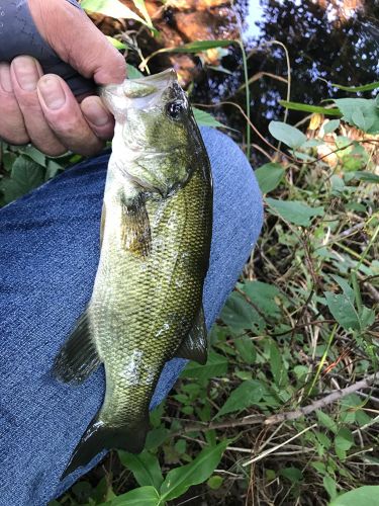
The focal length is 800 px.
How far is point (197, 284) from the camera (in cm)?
62.0
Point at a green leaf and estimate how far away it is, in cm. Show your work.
Position in the image: (192, 472)
Edges: (144, 505), (227, 444)
Apparent span = √((227 - 144)² + (505 - 444)²) = 103 px
Real span ≈ 9.0 cm
Depth = focal length × real span / apparent span = 800 × 9.0 / 103 = 69.9 cm
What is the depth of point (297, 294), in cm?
95.6
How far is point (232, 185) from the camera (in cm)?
71.0
